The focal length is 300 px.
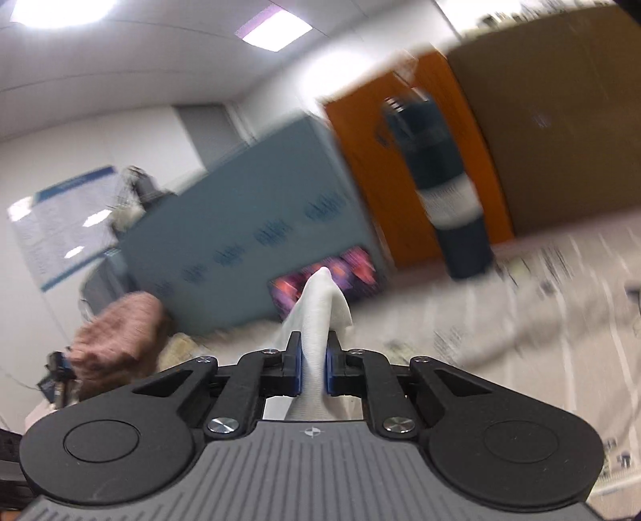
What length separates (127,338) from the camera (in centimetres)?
41.6

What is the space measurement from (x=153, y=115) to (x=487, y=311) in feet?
12.280

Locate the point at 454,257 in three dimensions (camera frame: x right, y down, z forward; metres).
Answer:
(0.166, -0.012, 0.326)

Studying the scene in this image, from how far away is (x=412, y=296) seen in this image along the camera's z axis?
361 millimetres

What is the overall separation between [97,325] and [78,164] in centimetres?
254.0

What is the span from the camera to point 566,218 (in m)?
0.295

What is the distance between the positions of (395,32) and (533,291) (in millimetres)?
3933

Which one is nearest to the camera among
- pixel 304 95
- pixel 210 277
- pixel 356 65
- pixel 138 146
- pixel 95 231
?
pixel 210 277

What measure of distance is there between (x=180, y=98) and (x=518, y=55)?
3759 mm

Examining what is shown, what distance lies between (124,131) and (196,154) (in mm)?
1017

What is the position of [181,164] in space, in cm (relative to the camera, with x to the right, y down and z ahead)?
(-152.8, -118.7, 306.9)

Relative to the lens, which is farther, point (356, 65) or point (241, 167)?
point (356, 65)

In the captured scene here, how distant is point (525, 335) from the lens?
0.176 m

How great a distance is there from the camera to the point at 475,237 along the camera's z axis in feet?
1.018

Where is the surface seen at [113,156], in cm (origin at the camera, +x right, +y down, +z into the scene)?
(-199.0, -110.9, 234.2)

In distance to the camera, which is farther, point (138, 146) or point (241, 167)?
point (138, 146)

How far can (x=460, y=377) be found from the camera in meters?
0.073

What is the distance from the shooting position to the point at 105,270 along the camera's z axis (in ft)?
2.112

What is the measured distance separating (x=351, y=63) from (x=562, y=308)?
155.08 inches

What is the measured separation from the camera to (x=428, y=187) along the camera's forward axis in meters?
0.307

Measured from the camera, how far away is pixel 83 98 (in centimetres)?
173.0

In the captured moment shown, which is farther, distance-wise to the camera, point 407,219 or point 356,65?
point 356,65

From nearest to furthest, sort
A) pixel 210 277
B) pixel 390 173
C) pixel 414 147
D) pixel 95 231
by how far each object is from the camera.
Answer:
pixel 414 147, pixel 390 173, pixel 210 277, pixel 95 231
